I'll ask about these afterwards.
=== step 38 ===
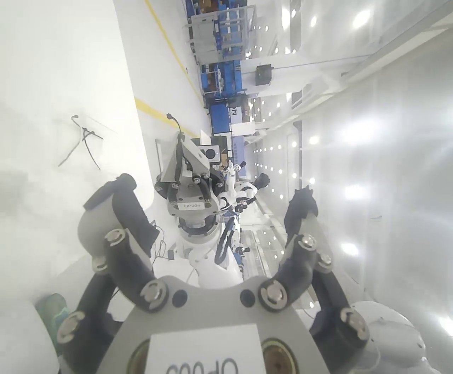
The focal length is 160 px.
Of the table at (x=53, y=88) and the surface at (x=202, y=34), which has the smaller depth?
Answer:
The table at (x=53, y=88)
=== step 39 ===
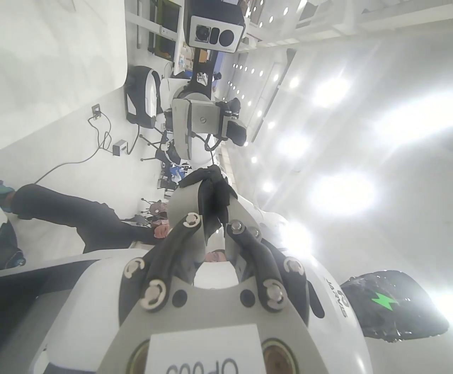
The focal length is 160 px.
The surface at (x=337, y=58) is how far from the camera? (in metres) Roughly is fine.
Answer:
4.1 metres
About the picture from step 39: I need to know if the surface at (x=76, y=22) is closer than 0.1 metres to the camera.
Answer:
No
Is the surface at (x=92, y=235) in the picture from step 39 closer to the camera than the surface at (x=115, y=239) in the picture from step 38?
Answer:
No
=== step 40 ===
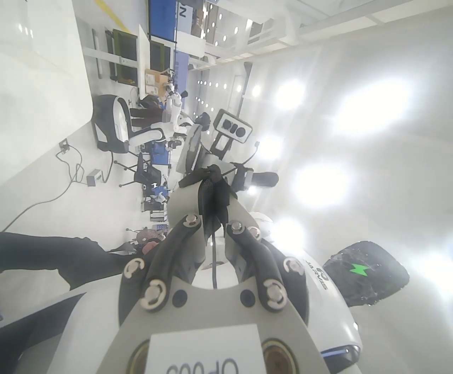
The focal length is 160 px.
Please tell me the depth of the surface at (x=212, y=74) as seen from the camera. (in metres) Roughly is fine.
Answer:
6.3 metres
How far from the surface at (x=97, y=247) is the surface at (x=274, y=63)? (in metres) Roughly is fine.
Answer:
6.3 metres
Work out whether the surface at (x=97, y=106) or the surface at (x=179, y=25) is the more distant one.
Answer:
The surface at (x=179, y=25)
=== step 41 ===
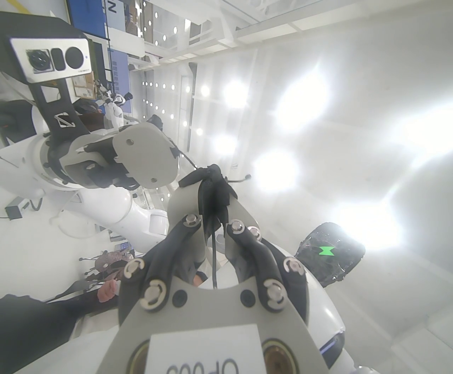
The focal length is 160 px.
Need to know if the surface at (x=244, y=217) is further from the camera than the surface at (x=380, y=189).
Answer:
No
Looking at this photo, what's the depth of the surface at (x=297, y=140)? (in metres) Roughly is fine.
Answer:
4.1 metres
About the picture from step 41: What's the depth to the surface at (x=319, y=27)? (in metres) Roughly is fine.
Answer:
3.6 metres
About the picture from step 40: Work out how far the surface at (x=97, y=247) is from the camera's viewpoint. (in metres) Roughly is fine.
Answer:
0.8 metres
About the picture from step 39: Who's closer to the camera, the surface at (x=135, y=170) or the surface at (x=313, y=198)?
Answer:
The surface at (x=135, y=170)
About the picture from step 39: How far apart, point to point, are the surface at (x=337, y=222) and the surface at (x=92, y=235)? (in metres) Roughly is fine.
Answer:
4.9 metres
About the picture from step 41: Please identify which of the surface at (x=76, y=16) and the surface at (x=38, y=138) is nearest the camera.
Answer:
The surface at (x=38, y=138)
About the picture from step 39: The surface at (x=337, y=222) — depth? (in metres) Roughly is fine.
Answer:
4.0 metres
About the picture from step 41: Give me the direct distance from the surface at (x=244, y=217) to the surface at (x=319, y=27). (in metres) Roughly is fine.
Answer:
5.5 metres
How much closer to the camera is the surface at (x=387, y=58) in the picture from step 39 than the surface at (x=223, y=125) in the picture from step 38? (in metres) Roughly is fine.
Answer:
2.4 metres
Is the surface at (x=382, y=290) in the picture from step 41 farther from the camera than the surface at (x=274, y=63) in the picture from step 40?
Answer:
No
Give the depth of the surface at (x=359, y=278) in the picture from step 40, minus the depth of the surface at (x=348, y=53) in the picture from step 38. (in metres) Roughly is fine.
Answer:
-3.8 metres
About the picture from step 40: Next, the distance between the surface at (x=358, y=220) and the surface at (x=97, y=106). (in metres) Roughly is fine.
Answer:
5.1 metres
